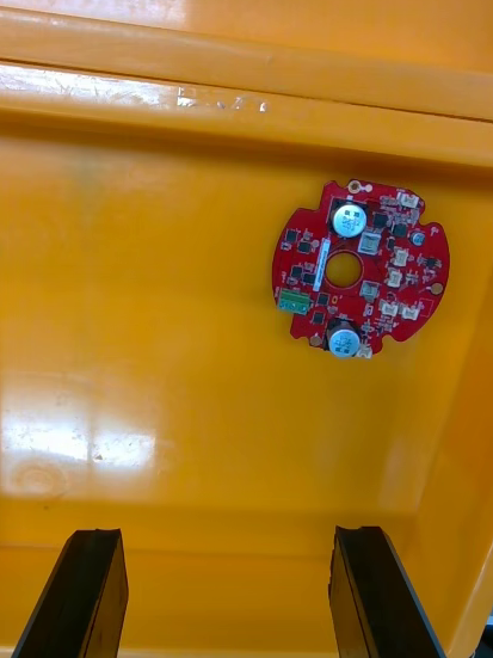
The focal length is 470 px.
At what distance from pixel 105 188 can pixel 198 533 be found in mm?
229

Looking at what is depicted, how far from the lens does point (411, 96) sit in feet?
0.55

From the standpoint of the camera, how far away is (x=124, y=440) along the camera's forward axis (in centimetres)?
28.5

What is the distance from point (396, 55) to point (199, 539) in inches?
12.07

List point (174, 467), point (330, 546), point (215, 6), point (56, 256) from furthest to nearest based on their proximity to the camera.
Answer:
point (330, 546) → point (174, 467) → point (56, 256) → point (215, 6)

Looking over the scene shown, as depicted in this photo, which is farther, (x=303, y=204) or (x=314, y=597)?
(x=314, y=597)

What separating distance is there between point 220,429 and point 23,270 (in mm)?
144

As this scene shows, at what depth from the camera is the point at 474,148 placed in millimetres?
175

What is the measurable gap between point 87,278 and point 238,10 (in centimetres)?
14.7

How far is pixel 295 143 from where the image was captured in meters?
0.17

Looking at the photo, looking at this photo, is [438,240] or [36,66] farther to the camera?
[438,240]

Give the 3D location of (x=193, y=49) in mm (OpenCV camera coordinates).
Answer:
(-18, -95, 156)

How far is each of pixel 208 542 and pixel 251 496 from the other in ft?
0.16

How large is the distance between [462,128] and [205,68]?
9.5 centimetres

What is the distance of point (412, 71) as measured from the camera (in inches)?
6.45

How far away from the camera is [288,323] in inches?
10.41

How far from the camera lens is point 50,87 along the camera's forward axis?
6.17 inches

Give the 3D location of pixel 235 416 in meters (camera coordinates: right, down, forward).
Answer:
(-0.007, 0.053, 0.285)

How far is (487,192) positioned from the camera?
0.809ft

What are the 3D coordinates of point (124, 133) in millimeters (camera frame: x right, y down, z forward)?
(-58, -94, 221)

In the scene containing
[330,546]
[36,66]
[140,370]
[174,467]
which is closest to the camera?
[36,66]

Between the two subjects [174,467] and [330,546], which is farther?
[330,546]

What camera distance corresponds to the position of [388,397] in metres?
0.29
